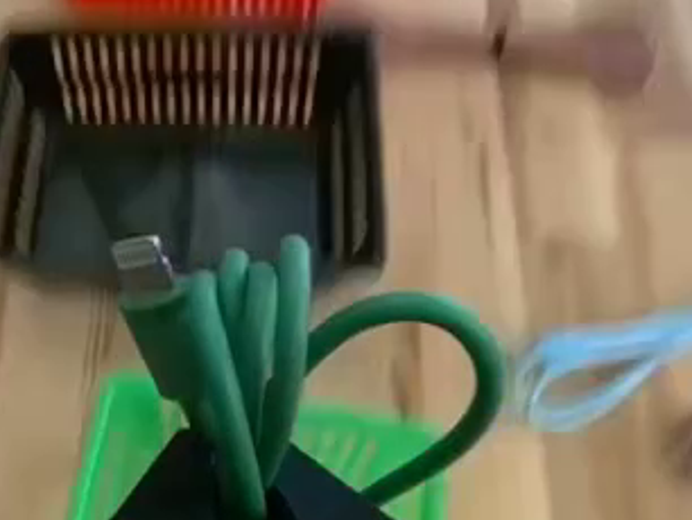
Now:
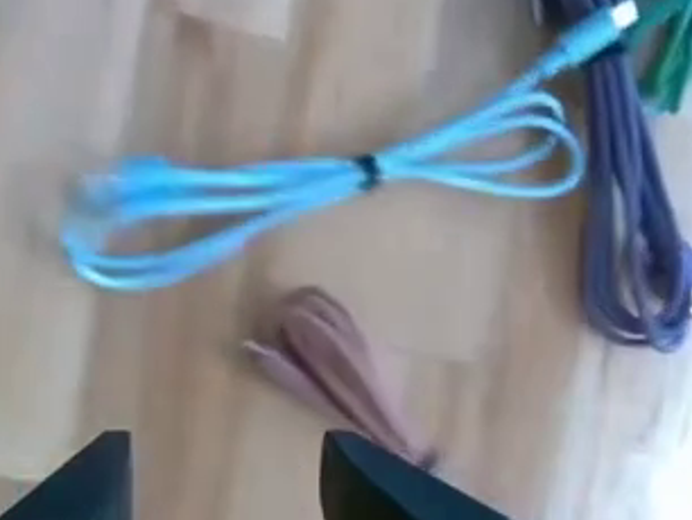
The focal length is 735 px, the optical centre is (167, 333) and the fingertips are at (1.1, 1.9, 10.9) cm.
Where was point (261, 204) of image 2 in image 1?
[649, 350]
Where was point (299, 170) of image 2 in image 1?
[672, 322]
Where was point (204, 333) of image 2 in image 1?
[633, 453]
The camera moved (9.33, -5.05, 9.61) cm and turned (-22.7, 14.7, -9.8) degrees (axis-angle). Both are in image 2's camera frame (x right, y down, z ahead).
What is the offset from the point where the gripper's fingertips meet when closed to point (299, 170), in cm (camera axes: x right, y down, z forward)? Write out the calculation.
In image 1: (672, 322)
Lens distortion: small
With the camera's turn undone = (672, 322) rotated by (22.7, -14.7, 9.8) degrees = (471, 103)
Disparity in x = 471 − 299 = 172 px
Pixels from centre = 471 − 167 = 304 px
Depth = (focal length × move right − pixels from centre × move ahead) ÷ disparity = (735 × 9.33 − 304 × 9.61) ÷ 172 = (6857.55 − 2921.44) ÷ 172 = 3936.11 ÷ 172 = 22.9 cm
Right of the camera = (x − centre x) × depth ÷ focal length = (299 − 167) × 22.9 ÷ 735 = 4.1 cm
Down from the camera = (y − centre y) × depth ÷ focal length = (170 − 333) × 22.9 ÷ 735 = -5.1 cm
Offset = (right, down, depth) − fingertips = (4.1, -5.1, 22.9) − (1.1, 1.9, 10.9) = (3.0, -7.0, 12.0) cm
Between the fingers? no
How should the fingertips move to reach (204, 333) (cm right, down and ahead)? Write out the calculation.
In image 1: (633, 453)
Lens distortion: small
With the camera's turn undone = (633, 453) rotated by (22.7, -14.7, 9.8) degrees = (400, 215)
Disparity in x = 400 − 204 = 196 px
Pixels from centre = 400 − 167 = 233 px
Depth = (focal length × move right − pixels from centre × move ahead) ÷ disparity = (735 × 9.33 − 233 × 9.61) ÷ 196 = (6857.55 − 2239.13) ÷ 196 = 4618.42 ÷ 196 = 23.6 cm
Right of the camera = (x − centre x) × depth ÷ focal length = (204 − 167) × 23.6 ÷ 735 = 1.2 cm
Down from the camera = (y − centre y) × depth ÷ focal length = (333 − 333) × 23.6 ÷ 735 = 0.0 cm
Offset = (right, down, depth) − fingertips = (1.2, 0.0, 23.6) − (1.1, 1.9, 10.9) = (0.1, -1.9, 12.7) cm
Between the fingers? no
